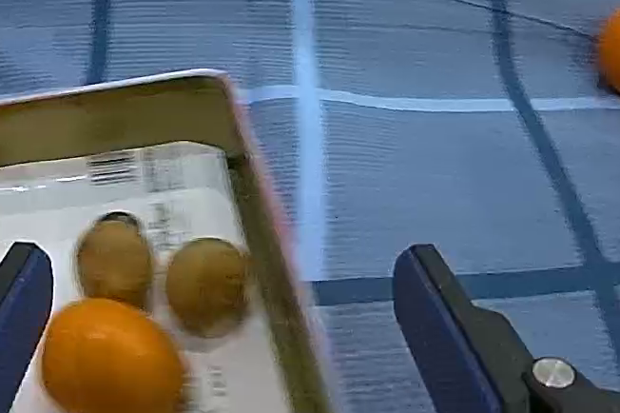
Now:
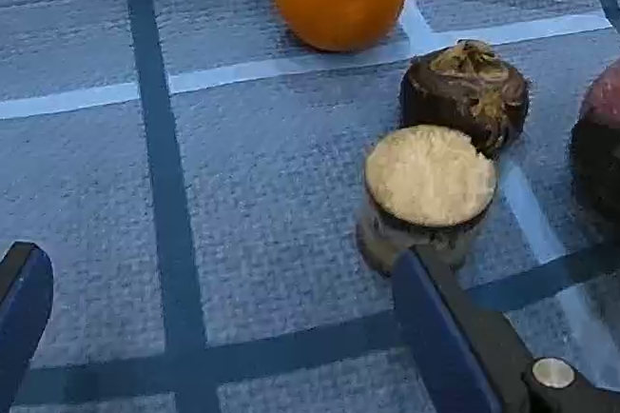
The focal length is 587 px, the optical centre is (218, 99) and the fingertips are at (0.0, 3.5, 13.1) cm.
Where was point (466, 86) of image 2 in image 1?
out of view
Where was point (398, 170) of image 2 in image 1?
out of view
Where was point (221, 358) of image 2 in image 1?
[616, 270]
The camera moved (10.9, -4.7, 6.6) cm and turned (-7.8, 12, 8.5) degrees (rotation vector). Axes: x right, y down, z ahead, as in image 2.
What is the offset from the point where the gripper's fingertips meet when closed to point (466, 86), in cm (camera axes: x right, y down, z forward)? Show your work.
Same point in image 1: out of view, so can't triangulate
Depth by eye ≈ 16.5 cm
Right of the camera ≈ 7.5 cm
Down from the camera ≈ -0.4 cm
Offset = (right, down, depth) - fingertips = (7.5, -0.4, 16.5) - (0.0, 3.5, 13.1) = (7.5, -3.9, 3.4) cm
Would the fingertips close on that exact spot? no
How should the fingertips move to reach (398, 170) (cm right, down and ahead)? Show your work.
Same point in image 1: out of view, so can't triangulate
Depth by eye ≈ 13.8 cm
Right of the camera ≈ 4.4 cm
Down from the camera ≈ 1.7 cm
Offset = (right, down, depth) - fingertips = (4.4, 1.7, 13.8) - (0.0, 3.5, 13.1) = (4.4, -1.8, 0.7) cm
Would the fingertips close on that exact spot? maybe
